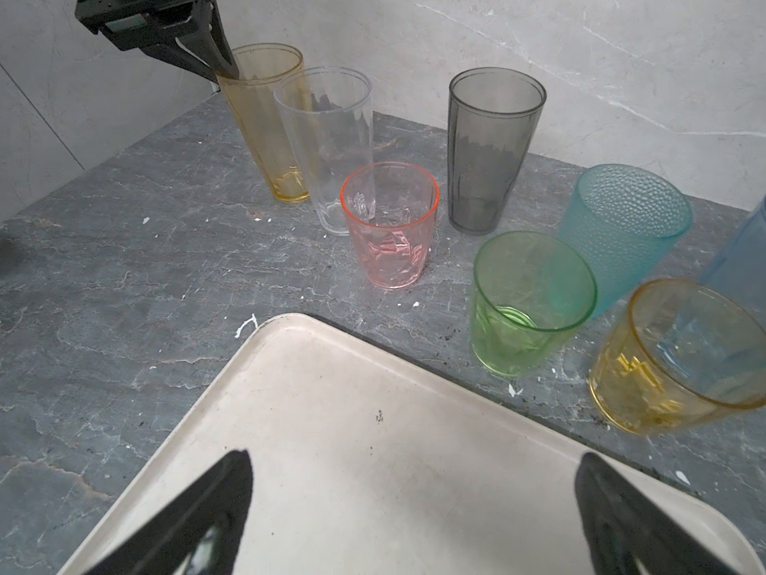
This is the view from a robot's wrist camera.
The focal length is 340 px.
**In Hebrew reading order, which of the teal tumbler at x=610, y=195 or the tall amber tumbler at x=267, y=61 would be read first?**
the teal tumbler

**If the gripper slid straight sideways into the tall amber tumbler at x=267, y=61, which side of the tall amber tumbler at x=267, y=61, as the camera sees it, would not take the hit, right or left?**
left

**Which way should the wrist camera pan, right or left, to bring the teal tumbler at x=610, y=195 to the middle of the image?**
right

